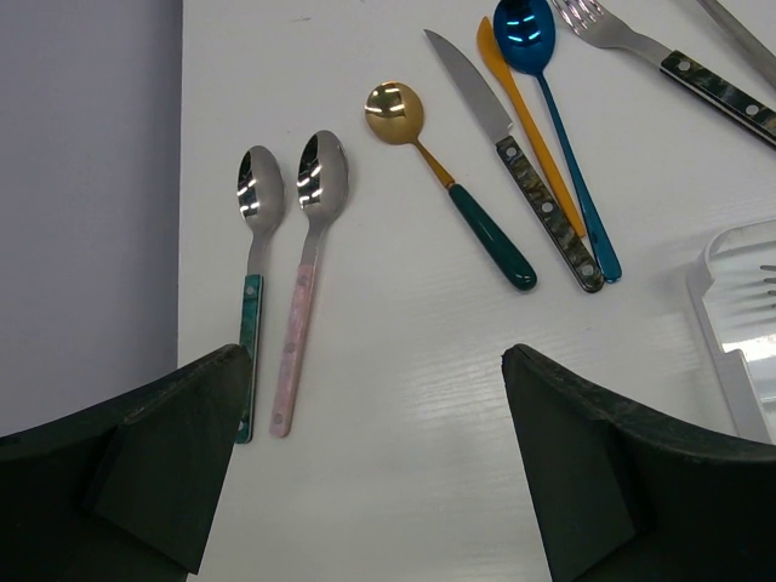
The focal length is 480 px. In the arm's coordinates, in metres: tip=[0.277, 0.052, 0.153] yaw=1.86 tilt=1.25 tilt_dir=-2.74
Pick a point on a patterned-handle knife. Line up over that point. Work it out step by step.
Patterned-handle knife: at (485, 109)
Spot straight below the gripper: (465, 402)
Error right in the image: about 0.028 m
Error up in the image: about 0.195 m
Image right, in the arm's axes = (cos(yaw), sin(yaw)) = (cos(1.86), sin(1.86)) = (-0.285, 0.958)
Image up, in the arm's axes = (-sin(yaw), cos(yaw)) = (-0.958, -0.285)
Move = error right * image right + error up * image up = 0.028 * (-0.285, 0.958) + 0.195 * (-0.958, -0.285) = (-0.195, -0.029) m
Goal = tip + move = (0.277, 0.052) + (-0.195, -0.029) = (0.082, 0.023) m
Distance to move = sqrt((-0.195)^2 + (-0.029)^2) = 0.197 m
Already lined up (within 0.02 m)? 0.197 >= 0.02, so no
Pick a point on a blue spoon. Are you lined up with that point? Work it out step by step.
Blue spoon: at (530, 29)
Spot straight below the gripper: (465, 402)
Error right in the image: about 0.064 m
Error up in the image: about 0.237 m
Image right, in the arm's axes = (cos(yaw), sin(yaw)) = (cos(1.86), sin(1.86)) = (-0.285, 0.958)
Image up, in the arm's axes = (-sin(yaw), cos(yaw)) = (-0.958, -0.285)
Move = error right * image right + error up * image up = 0.064 * (-0.285, 0.958) + 0.237 * (-0.958, -0.285) = (-0.245, -0.006) m
Goal = tip + move = (0.277, 0.052) + (-0.245, -0.006) = (0.032, 0.046) m
Distance to move = sqrt((-0.245)^2 + (-0.006)^2) = 0.245 m
Lined up (within 0.02 m)? 0.245 >= 0.02, so no
